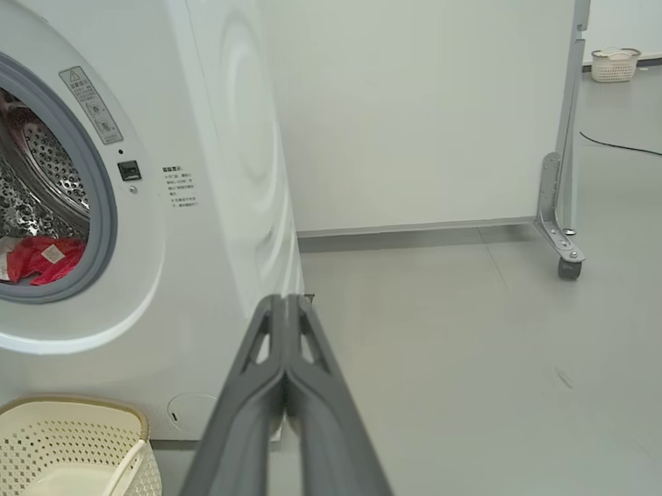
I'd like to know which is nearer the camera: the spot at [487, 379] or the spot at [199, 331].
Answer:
the spot at [199, 331]
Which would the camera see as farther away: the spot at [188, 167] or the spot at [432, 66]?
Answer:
the spot at [432, 66]
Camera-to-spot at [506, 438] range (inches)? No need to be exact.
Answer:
24 in
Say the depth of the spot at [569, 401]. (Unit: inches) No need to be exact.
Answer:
26 in
